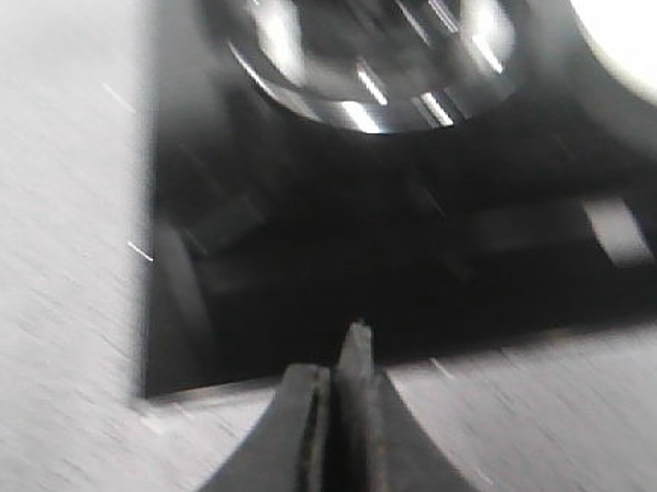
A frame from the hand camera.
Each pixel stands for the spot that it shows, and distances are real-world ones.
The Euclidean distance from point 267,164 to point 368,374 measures 0.299m.
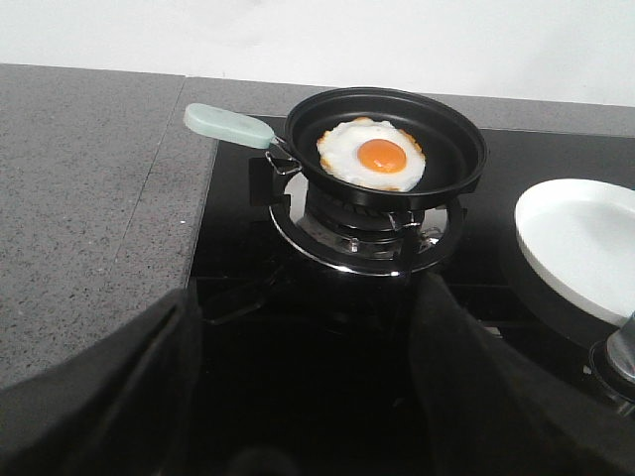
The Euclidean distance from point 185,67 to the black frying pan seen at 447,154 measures 0.393m.
